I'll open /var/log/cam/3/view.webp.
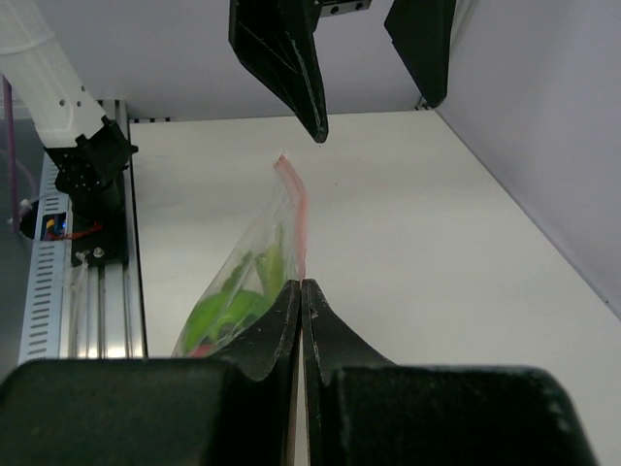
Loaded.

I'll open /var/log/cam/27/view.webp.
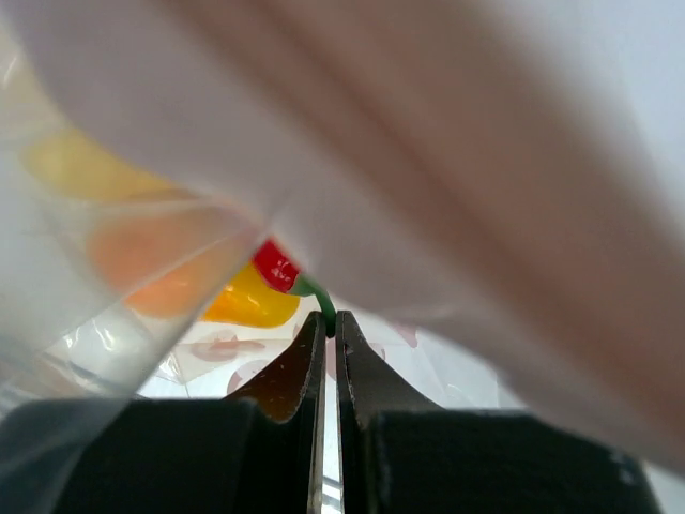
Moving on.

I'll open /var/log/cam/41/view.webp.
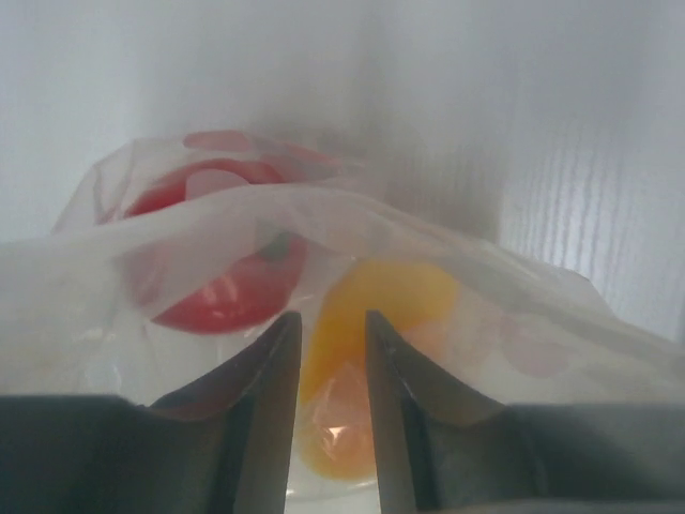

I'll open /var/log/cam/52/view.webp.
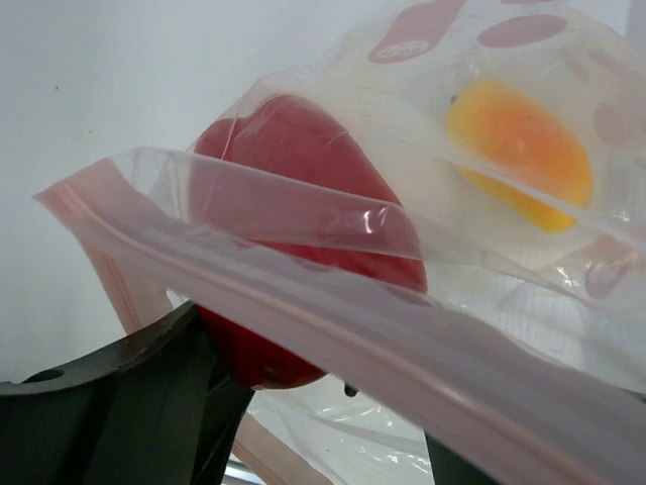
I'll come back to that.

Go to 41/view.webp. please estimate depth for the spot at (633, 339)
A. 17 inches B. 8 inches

B.

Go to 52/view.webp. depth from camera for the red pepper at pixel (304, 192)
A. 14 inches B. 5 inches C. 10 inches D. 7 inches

B.

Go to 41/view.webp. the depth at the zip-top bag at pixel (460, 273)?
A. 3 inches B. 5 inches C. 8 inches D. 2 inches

C.

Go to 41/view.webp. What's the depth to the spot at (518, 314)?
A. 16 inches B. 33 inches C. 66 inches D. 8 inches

D.

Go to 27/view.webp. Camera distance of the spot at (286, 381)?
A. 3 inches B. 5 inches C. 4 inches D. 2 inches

C.

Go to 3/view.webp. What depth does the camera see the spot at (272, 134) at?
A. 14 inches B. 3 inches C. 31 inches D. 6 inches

C.

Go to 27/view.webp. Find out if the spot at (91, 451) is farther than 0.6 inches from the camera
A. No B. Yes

B.

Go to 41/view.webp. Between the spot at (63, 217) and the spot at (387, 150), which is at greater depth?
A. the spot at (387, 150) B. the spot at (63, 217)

B.

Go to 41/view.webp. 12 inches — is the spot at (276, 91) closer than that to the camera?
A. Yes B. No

A.

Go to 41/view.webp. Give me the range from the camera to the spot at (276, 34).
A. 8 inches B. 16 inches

A.

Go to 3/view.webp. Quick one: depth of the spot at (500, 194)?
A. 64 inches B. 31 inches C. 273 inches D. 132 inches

B.

